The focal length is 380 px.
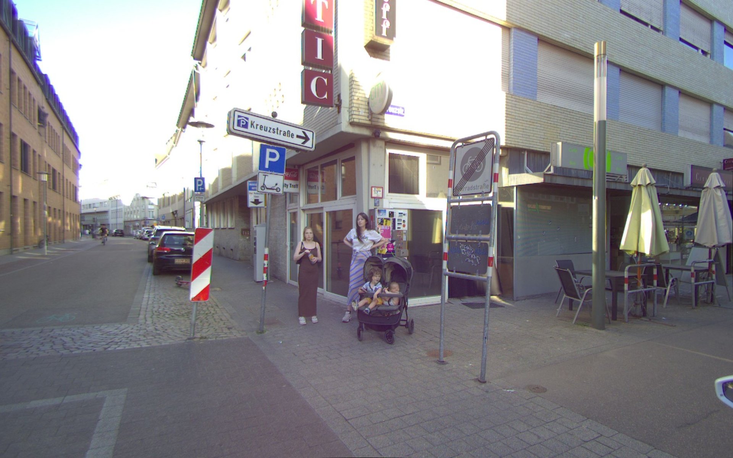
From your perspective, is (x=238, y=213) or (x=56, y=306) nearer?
(x=56, y=306)

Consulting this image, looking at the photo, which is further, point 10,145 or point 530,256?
point 10,145

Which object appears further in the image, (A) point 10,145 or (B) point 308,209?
(A) point 10,145

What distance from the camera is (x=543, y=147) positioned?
869 centimetres

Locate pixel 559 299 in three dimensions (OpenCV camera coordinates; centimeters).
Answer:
(405, 139, 801)

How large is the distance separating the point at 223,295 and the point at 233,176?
733 cm

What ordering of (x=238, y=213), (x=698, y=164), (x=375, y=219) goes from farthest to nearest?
(x=238, y=213), (x=698, y=164), (x=375, y=219)

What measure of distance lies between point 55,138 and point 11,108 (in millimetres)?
18670

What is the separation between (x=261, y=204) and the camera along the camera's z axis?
11.1 metres

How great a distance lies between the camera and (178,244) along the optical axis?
5.18 m

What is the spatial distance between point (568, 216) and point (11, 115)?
1233 inches

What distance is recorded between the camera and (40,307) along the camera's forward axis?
22.2ft

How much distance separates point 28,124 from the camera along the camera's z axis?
27210 mm

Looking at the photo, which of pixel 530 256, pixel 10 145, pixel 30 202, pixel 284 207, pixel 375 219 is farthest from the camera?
pixel 30 202

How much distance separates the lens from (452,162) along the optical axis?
4417 millimetres

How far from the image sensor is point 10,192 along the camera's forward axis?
22.4 metres

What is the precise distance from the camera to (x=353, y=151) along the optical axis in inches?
275

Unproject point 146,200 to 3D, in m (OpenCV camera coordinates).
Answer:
(-46.01, -6.12, 77.50)

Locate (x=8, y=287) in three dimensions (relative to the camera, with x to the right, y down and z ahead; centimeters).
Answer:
(-862, 128, 899)

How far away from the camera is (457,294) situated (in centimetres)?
814

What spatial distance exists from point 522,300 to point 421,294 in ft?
7.28

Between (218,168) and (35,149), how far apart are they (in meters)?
22.3

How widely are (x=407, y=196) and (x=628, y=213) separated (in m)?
3.99
